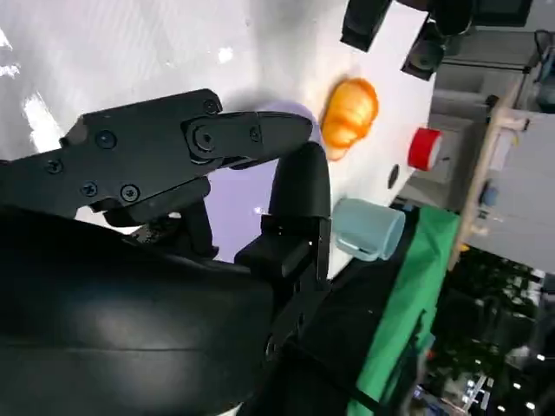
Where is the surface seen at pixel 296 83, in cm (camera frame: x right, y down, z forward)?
(1.9, -13.2, 34.9)

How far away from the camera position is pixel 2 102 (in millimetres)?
165

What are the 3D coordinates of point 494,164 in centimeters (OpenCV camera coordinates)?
(131.2, -28.5, 203.7)

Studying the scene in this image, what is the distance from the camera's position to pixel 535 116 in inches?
74.96

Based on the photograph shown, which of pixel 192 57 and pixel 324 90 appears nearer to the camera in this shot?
pixel 192 57

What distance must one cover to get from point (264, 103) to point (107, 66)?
15.1 centimetres

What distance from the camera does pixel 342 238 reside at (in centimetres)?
52.7

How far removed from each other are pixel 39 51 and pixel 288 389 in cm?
84.6

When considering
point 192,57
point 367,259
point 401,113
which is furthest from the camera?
point 401,113

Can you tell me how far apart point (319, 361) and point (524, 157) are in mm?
1990

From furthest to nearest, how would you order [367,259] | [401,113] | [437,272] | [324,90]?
1. [437,272]
2. [401,113]
3. [367,259]
4. [324,90]

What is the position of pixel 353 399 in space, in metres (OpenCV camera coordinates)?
(0.183, 0.457, 0.813)

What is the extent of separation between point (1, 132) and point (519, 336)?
2.532 metres

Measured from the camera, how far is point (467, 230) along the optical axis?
2.445 metres

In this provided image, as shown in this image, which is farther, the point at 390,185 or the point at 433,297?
the point at 433,297

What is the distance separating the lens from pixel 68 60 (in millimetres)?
181

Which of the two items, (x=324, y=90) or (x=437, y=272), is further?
(x=437, y=272)

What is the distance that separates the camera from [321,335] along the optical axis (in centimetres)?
91.8

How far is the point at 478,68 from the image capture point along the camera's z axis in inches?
75.05

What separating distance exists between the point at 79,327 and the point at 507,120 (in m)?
2.265

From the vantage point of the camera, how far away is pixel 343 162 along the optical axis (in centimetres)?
51.3

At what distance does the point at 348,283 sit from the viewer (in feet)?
3.394

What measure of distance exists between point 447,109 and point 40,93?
232.8 cm
